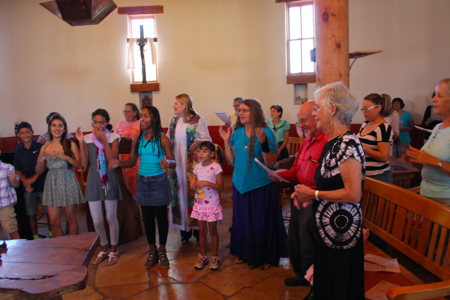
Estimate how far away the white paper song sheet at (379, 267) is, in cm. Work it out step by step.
Edge pixels: (364, 265), (398, 265)
Actual size ≈ 22.4 cm
Size in the image = 398 − 364 = 34 px
Focal length ≈ 300 px
Distance from the camera = focal length × actual size / size in the image = 300 × 22.4 / 34 = 197.6 cm
